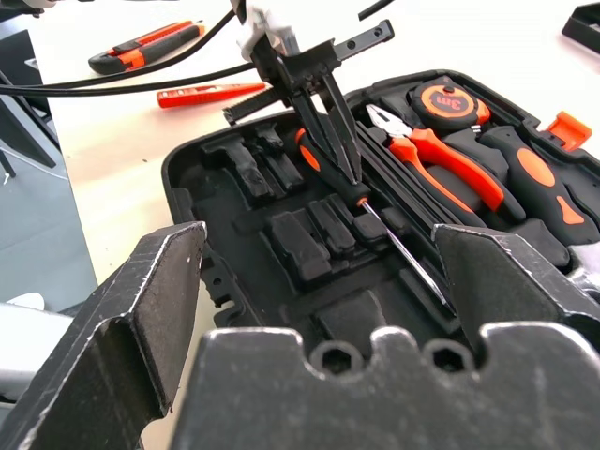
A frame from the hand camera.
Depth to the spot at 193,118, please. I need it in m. It's about 0.344 metres away.
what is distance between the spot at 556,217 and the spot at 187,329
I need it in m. The distance is about 0.250 metres.
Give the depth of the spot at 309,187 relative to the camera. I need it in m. The spot at 309,187 sits about 0.273 metres away.
